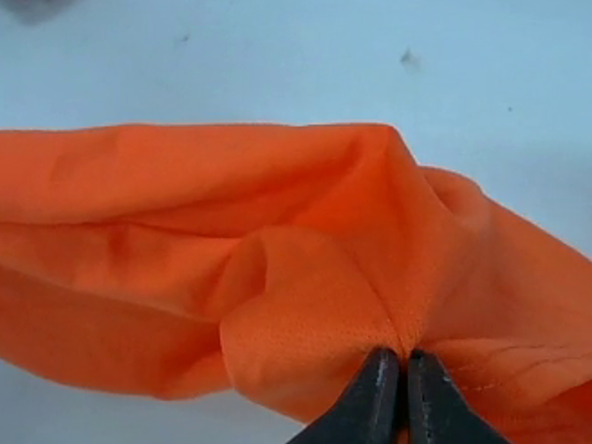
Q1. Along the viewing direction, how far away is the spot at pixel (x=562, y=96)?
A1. approx. 48.5 cm

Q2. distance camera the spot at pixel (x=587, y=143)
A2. approx. 46.8 cm

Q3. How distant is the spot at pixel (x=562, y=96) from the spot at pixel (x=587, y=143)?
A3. approx. 4.1 cm

